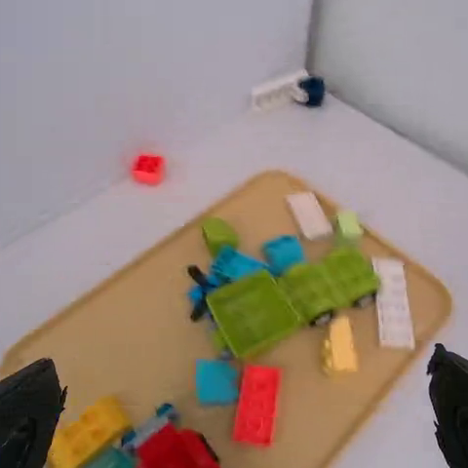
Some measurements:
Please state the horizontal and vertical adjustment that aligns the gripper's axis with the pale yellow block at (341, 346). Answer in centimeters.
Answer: 8.5 cm to the right and 15.9 cm down
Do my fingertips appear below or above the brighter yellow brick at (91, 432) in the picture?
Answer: above
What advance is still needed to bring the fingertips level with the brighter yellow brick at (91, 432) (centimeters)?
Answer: 13.3 cm
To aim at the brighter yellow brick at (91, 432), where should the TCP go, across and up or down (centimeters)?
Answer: 12.2 cm to the left and 20.0 cm down
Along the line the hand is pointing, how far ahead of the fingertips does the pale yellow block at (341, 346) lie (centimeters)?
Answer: 18.6 cm
